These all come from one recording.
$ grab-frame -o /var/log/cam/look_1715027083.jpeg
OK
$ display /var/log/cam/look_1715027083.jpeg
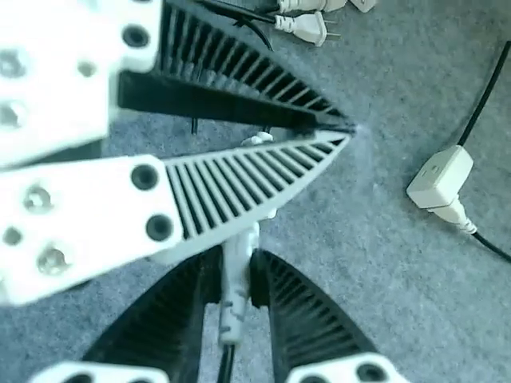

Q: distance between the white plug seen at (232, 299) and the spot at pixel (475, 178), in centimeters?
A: Close to 26.6 centimeters.
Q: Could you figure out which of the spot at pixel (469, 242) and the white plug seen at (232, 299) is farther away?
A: That's the spot at pixel (469, 242).
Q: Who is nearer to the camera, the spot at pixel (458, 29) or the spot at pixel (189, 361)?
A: Looks like the spot at pixel (189, 361).
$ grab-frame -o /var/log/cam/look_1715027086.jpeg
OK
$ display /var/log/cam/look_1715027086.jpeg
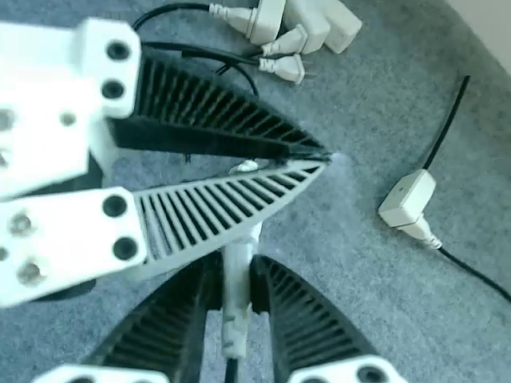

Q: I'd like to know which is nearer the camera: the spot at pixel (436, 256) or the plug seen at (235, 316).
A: Closer: the plug seen at (235, 316)
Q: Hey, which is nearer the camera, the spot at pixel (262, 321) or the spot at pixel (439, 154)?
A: I'd say the spot at pixel (262, 321).
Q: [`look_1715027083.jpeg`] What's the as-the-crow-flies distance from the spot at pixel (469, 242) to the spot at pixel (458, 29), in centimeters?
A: 18.9 centimeters
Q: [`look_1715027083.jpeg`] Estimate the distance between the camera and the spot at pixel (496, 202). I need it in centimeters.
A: 30.2 centimeters, roughly.
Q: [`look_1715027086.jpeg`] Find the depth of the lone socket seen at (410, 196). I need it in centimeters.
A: Approximately 28.5 centimeters.
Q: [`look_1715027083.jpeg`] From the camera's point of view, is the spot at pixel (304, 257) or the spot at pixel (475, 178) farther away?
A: That would be the spot at pixel (475, 178).
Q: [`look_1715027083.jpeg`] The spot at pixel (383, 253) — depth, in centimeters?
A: Looks like 26.2 centimeters.
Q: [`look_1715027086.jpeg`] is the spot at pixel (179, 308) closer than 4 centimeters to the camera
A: no
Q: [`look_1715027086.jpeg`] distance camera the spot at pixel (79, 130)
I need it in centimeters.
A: Somewhere near 8.8 centimeters.
